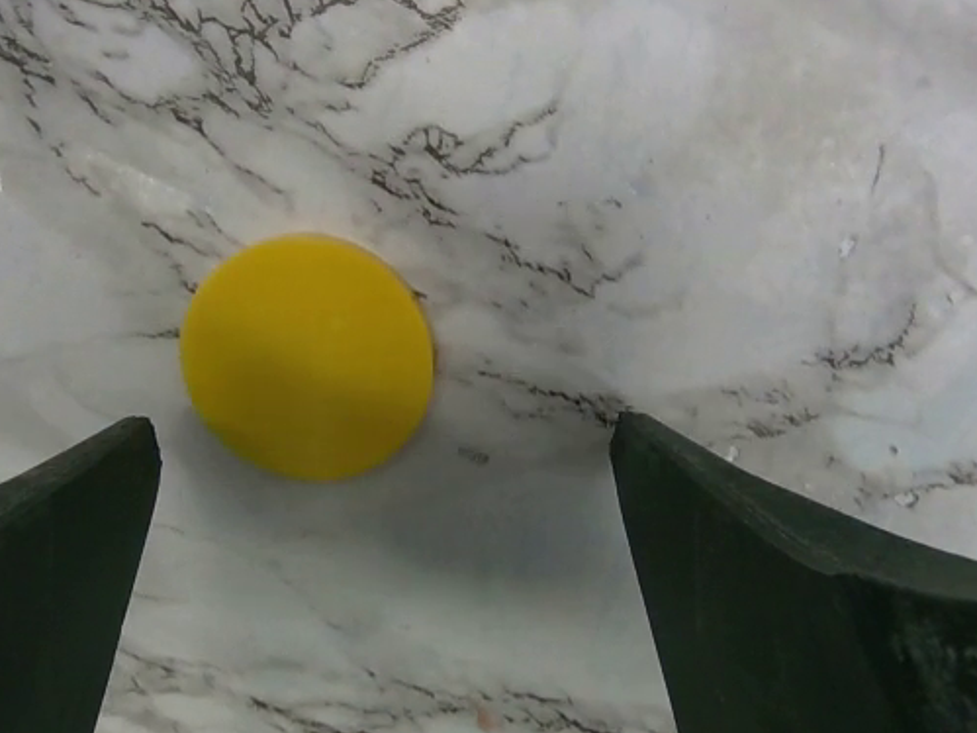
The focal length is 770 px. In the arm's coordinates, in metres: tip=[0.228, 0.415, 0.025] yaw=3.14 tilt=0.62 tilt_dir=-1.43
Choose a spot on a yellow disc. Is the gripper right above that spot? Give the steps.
Yellow disc: at (304, 336)
Spot straight below the gripper: (387, 425)
Error right in the image ≈ -0.016 m
Error up in the image ≈ 0.018 m
Image right, in the arm's axes = (cos(yaw), sin(yaw)) = (cos(3.14), sin(3.14)) = (-1.000, 0.002)
Image up, in the arm's axes = (-sin(yaw), cos(yaw)) = (-0.002, -1.000)
Move = error right × image right + error up × image up = -0.016 × (-1.000, 0.002) + 0.018 × (-0.002, -1.000) = (0.016, -0.018) m
New position = tip + move = (0.228, 0.415) + (0.016, -0.018) = (0.244, 0.397) m
Length of the move = √(0.016² + (-0.018)²) = 0.024 m
Lined up (within 0.02 m)? 0.024 ≥ 0.02, so no
